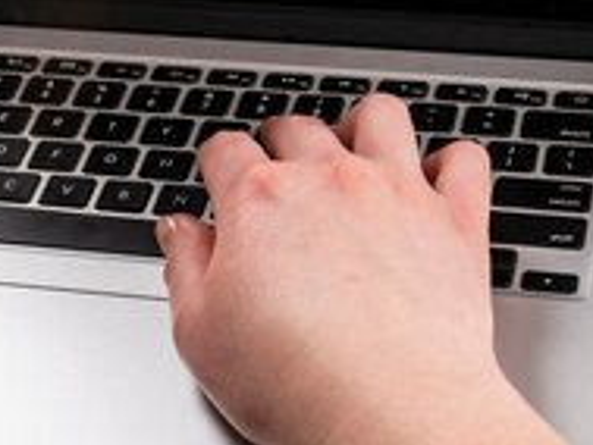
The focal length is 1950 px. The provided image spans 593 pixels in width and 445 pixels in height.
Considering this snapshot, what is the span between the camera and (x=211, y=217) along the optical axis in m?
0.81

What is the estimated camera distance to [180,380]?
74 cm

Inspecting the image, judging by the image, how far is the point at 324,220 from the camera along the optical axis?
2.44ft

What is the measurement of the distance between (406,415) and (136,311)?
0.49 ft

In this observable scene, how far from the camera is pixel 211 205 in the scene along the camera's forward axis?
0.80m

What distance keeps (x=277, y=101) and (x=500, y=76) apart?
0.33ft

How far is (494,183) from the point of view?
2.68 feet

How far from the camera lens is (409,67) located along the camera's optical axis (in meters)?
0.89

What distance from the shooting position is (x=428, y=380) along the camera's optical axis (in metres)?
0.68

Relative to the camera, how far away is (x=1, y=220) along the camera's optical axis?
821 millimetres

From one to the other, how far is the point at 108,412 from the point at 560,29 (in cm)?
29

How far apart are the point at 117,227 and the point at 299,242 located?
0.35ft

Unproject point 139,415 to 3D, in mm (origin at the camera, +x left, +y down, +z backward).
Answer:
(59, 72, -723)

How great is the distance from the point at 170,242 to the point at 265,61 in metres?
0.16

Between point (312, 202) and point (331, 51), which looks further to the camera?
point (331, 51)

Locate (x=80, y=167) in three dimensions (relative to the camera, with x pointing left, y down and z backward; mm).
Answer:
(94, -24, -843)

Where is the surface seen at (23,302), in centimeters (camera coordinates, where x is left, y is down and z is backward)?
(11, 3, -78)

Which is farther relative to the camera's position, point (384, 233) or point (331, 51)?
point (331, 51)

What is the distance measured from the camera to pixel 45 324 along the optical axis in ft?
2.52

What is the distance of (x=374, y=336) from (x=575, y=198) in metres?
0.15
